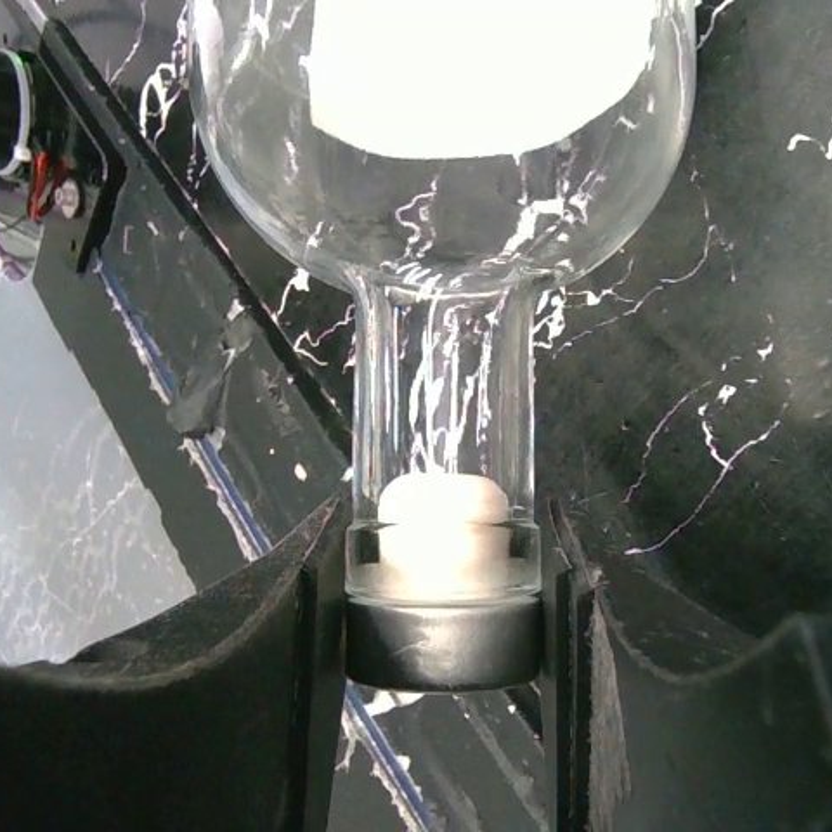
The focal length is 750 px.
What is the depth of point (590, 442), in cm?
20.4
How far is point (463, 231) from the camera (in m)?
0.120
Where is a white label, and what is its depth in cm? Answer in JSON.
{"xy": [448, 78], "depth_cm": 11.3}
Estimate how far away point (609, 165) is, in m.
0.122
